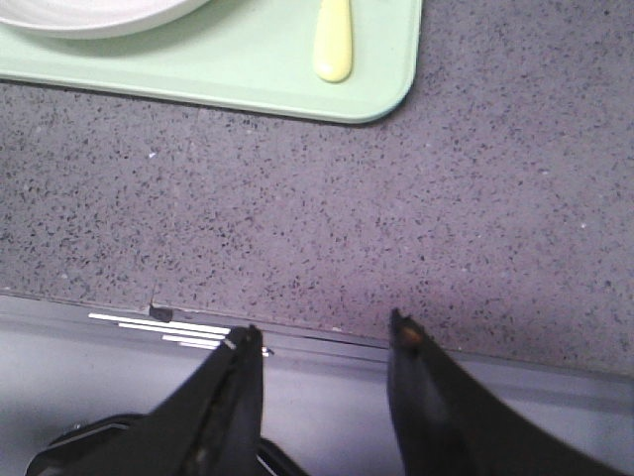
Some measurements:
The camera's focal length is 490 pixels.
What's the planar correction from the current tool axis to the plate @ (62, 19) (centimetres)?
15.9 centimetres to the left; 8.4 centimetres up
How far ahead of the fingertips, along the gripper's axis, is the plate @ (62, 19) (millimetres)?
Around 229 millimetres
